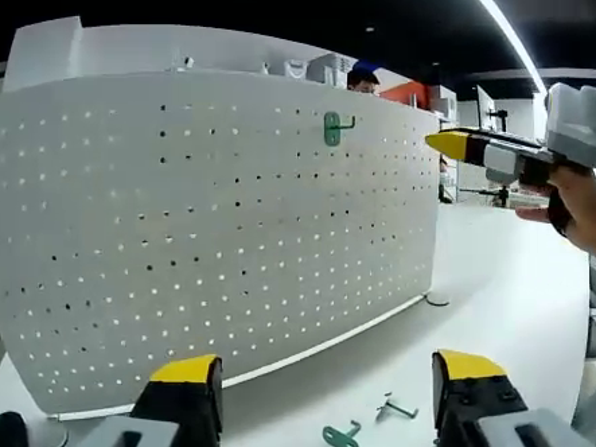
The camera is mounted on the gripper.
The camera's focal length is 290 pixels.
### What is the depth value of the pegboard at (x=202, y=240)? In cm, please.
28.6 cm

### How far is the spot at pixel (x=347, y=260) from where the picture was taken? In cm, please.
40.1 cm

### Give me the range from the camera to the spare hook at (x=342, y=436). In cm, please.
21.9 cm

